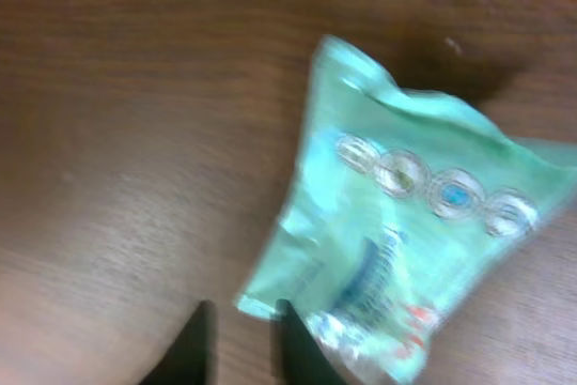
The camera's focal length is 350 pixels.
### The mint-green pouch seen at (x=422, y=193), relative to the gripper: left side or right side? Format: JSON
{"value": "right"}

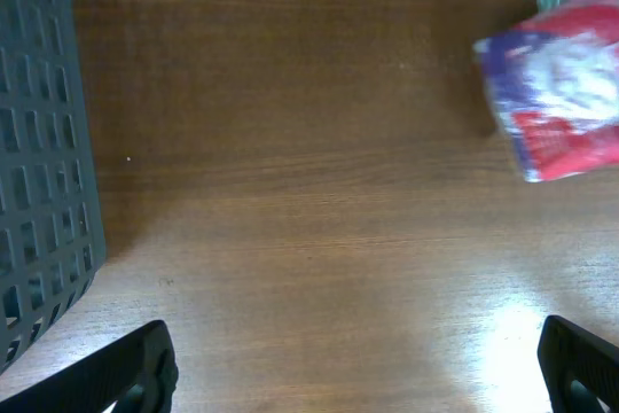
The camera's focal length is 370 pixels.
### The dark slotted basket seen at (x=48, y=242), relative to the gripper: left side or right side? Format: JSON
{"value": "left"}

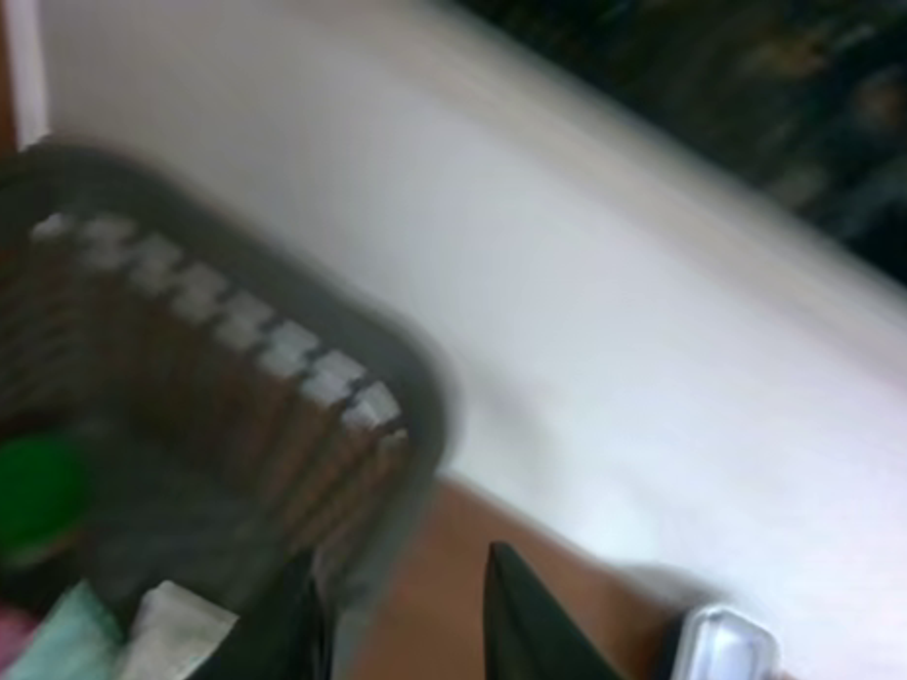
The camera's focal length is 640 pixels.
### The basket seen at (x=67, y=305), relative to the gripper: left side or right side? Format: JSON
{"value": "left"}

